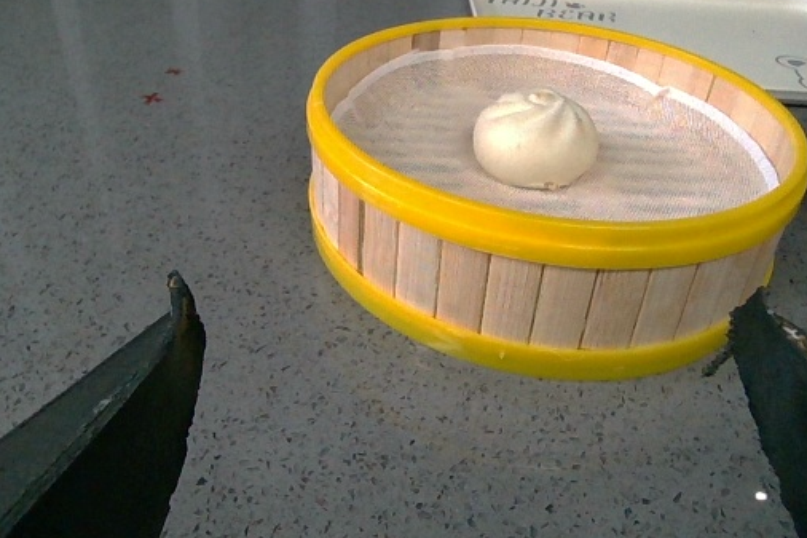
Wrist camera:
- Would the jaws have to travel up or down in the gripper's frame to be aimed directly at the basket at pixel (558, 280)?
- down
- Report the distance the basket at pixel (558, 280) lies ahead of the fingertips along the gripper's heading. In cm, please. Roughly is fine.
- 9 cm
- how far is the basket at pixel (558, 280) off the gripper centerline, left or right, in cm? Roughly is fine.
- 4 cm right
